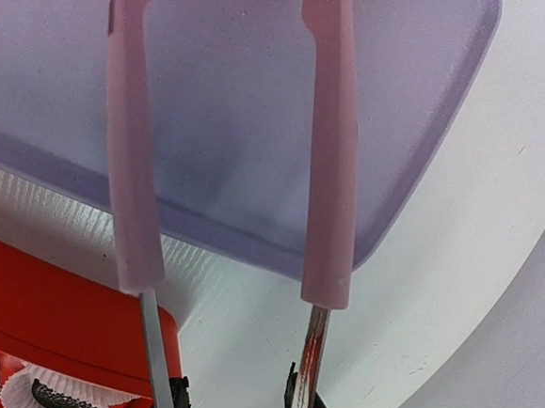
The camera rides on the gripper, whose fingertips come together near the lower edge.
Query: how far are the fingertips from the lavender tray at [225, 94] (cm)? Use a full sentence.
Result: The straight-line distance between the gripper tips and the lavender tray at [225, 94] is 11.0 centimetres.
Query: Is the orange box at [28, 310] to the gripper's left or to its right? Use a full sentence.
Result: To line up with the orange box at [28, 310], the gripper must shift left.
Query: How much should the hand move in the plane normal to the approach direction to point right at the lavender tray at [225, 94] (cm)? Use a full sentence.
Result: The alignment correction needed for the lavender tray at [225, 94] in the gripper's own frame is 0.3 centimetres to the left and 8.1 centimetres up.
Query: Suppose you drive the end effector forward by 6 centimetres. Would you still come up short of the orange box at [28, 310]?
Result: No.
